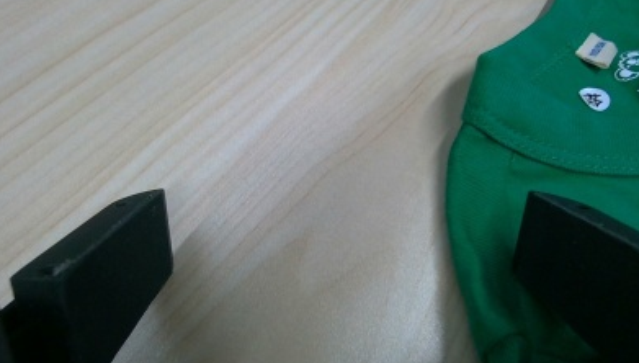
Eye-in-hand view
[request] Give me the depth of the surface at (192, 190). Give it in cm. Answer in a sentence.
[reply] The surface at (192, 190) appears at a camera distance of 10.5 centimeters.
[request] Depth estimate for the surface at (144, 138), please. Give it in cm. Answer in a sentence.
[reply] The surface at (144, 138) appears at a camera distance of 11.3 centimeters.
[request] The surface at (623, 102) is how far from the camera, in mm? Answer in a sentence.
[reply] The camera is separated from the surface at (623, 102) by 122 millimeters.
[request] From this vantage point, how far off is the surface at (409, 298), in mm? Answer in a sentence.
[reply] The surface at (409, 298) sits 93 millimeters from the camera.
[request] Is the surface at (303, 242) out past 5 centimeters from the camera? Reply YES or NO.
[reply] YES
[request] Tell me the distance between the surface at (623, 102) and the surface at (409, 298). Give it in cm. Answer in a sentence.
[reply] The Euclidean distance from the surface at (623, 102) to the surface at (409, 298) measures 10.3 centimeters.
